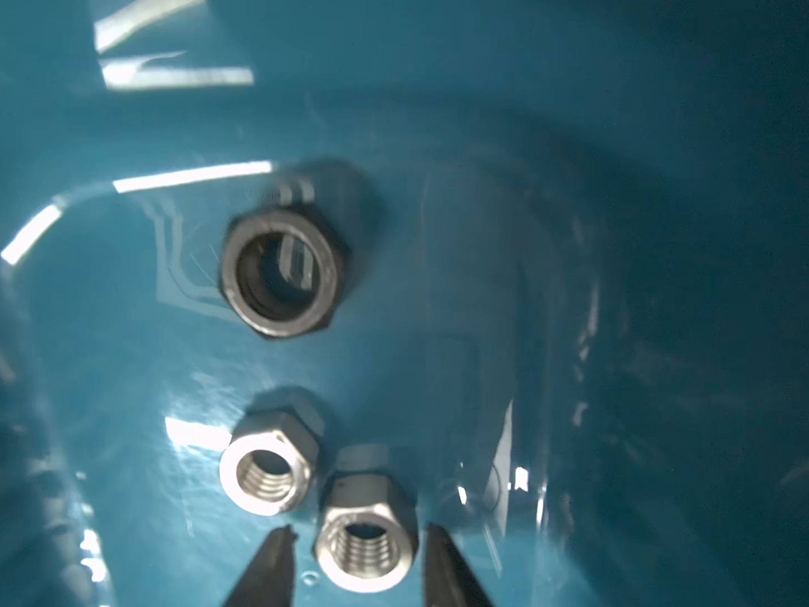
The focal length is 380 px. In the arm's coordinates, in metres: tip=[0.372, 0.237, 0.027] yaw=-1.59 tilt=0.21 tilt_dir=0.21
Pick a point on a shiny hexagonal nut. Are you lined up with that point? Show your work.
Shiny hexagonal nut: at (361, 504)
Going straight down, the gripper lands at: (365, 548)
Error right in the picture ≈ -0.001 m
Error up in the picture ≈ 0.014 m
Picture right, in the arm's axes = (cos(yaw), sin(yaw)) = (cos(-1.59), sin(-1.59)) = (-0.019, -1.000)
Picture up, in the arm's axes = (-sin(yaw), cos(yaw)) = (1.000, -0.019)
Move = error right × picture right + error up × picture up = -0.001 × (-0.019, -1.000) + 0.014 × (1.000, -0.019) = (0.014, 0.001) m
Target = tip + move = (0.372, 0.237) + (0.014, 0.001) = (0.386, 0.238) m
Distance to move = √(0.014² + 0.001²) = 0.014 m
Lined up (within 0.02 m)? 0.014 < 0.02, so yes
